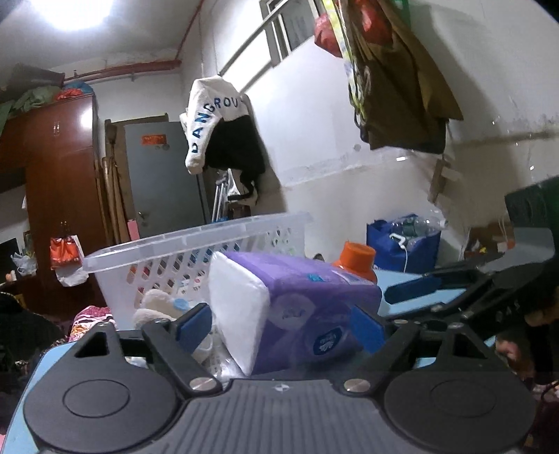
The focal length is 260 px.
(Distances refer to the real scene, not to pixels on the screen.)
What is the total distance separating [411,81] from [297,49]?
2.596 feet

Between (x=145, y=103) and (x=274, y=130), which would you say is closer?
(x=274, y=130)

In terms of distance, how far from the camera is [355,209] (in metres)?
1.02

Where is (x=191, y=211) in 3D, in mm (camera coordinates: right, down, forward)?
(-960, -401, 2696)

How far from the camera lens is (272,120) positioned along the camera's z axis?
4.340 feet

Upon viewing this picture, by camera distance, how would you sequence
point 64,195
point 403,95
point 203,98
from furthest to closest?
point 64,195, point 203,98, point 403,95

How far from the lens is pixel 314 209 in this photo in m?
1.23

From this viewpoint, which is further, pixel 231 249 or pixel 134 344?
pixel 231 249

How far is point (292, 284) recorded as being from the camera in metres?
0.16

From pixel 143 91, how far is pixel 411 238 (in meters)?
3.24

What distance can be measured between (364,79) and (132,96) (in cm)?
302.0

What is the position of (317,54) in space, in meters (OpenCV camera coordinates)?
(0.167, -0.877, 0.925)

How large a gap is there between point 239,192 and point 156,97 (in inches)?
84.26

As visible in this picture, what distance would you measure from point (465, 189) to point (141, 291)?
32.18 inches

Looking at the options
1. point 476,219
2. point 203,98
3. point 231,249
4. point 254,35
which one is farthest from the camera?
point 203,98

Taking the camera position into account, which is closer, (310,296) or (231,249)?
(310,296)

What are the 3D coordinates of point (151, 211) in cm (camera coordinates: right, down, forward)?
(-132.0, -38.3, 243.2)

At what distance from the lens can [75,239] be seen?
5.754ft

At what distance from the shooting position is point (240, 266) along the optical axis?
0.569 ft

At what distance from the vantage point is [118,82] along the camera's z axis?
86.99 inches

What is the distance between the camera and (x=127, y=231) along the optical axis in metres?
2.35

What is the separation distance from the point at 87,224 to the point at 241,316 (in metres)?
2.38

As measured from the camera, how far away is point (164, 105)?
8.413 feet
